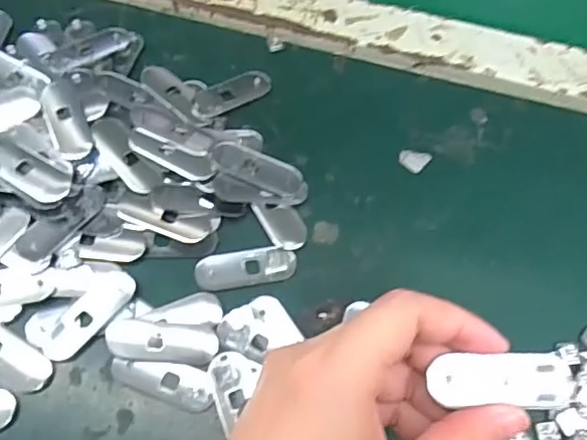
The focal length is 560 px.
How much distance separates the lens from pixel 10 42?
1.111 ft

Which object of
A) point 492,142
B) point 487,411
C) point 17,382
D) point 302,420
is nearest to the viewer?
point 302,420

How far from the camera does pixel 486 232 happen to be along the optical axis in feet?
0.990

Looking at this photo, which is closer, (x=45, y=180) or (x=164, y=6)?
(x=45, y=180)

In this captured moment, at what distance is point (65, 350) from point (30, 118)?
12.8 cm

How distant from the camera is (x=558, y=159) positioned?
32.3 cm

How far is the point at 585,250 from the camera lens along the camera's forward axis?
297 mm

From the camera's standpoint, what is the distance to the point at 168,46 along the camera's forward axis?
34.8cm

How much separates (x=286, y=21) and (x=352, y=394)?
25.9 cm

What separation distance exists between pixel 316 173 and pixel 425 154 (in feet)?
0.212

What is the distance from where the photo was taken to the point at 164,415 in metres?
0.255

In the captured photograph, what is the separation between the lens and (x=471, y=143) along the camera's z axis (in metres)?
0.326

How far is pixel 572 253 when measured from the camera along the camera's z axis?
29.6 cm

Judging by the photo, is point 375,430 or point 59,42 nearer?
point 375,430

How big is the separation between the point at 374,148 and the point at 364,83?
0.046 meters

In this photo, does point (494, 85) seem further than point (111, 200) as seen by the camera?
Yes

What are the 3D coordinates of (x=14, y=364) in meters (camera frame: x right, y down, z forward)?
(-0.130, 0.067, 0.261)

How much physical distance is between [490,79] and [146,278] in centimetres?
23.5

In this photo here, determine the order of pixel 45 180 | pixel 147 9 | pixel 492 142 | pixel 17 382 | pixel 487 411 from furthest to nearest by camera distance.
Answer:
1. pixel 147 9
2. pixel 492 142
3. pixel 45 180
4. pixel 17 382
5. pixel 487 411

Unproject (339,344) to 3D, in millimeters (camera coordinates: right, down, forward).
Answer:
(14, 38, 172)

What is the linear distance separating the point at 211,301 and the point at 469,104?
0.635ft

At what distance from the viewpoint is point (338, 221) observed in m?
0.302

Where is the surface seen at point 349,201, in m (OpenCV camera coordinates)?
(0.031, -0.010, 0.307)
